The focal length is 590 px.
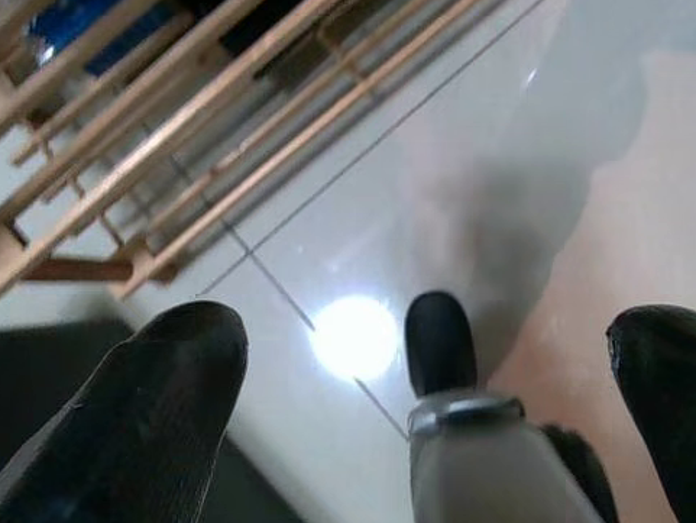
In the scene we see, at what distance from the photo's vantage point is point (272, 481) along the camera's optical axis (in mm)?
709

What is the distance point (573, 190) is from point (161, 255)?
458 millimetres

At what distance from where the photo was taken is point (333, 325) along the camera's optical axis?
0.692m

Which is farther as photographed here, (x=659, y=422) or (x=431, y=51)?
(x=431, y=51)

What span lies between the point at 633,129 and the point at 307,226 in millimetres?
379

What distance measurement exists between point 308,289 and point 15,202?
0.332 metres

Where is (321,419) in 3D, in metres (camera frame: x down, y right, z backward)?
(0.185, -0.030, -0.695)

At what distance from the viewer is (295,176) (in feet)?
2.252

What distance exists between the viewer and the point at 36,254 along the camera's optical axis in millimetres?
434

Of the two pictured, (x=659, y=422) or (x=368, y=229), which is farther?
(x=368, y=229)

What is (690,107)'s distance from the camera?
624 mm

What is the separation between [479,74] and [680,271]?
0.312 metres

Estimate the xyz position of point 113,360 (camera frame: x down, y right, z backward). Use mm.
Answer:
(13, -30, -79)

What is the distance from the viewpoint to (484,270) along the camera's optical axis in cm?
66.1

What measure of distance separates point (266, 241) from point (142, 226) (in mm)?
140

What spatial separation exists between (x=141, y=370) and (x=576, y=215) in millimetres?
637

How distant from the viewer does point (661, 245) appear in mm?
631

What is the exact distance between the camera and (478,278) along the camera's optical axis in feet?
2.173

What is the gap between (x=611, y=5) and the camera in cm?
63.0

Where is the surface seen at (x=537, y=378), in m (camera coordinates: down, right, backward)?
(0.133, 0.215, -0.656)
